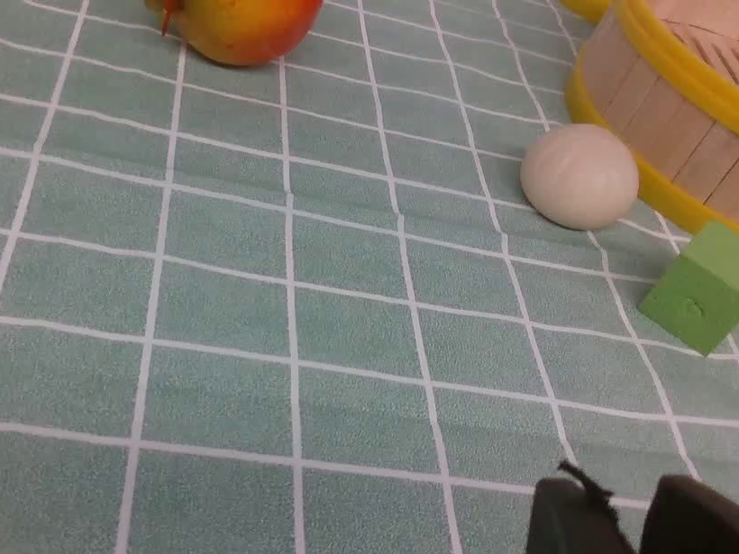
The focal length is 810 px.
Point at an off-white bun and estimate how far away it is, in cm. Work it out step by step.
Pixel: (579, 176)
Opposite edges: (540, 137), (621, 218)
Size in pixels = √((621 − 540)² + (218 − 137)²) = 115 px
Actual size ≈ 5.1 cm
Depth = focal length × actual size ÷ size in pixels = 810 × 5.1 ÷ 115 = 35.9 cm
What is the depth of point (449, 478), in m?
0.253
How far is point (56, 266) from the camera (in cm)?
26.6
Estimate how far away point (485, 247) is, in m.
0.342
